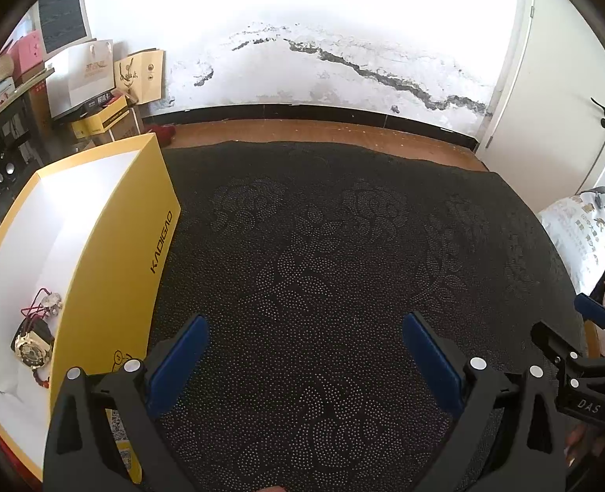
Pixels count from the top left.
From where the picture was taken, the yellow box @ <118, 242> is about 6 inches away.
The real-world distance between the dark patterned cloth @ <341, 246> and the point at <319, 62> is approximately 53 inches.
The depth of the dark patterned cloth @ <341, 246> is 10 inches.
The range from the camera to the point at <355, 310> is 8 inches.
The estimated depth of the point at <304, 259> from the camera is 10 inches.
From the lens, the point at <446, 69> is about 41 inches away.
